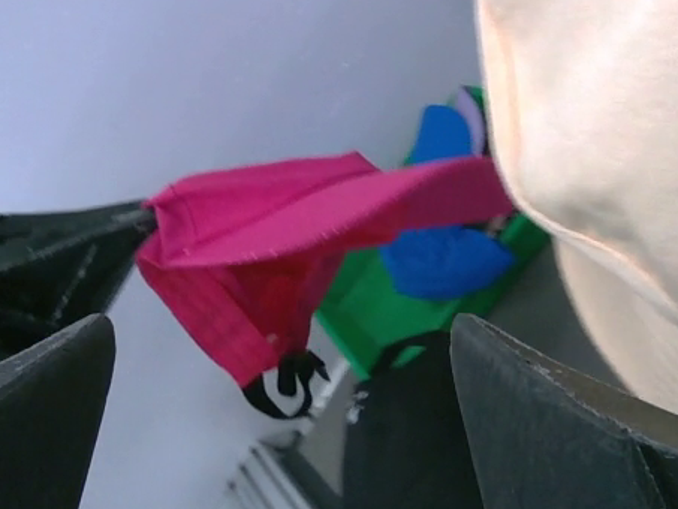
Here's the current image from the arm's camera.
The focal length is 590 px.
the camera and the spot at (30, 506) less than 2 inches apart?
Answer: Nope
How far into the scene is the spot at (642, 428), counting from the camera in inches? Number only.
Answer: 3.3
Which is farther out, the spot at (283, 207) or the spot at (163, 172)?
Answer: spot at (163, 172)
Tell me how far it is between the spot at (163, 172) and the spot at (642, 428). (in inches) Number only.
Answer: 26.6
Is the spot at (303, 5) farther from the camera than the spot at (633, 488), or is it the other way around?
Answer: spot at (303, 5)
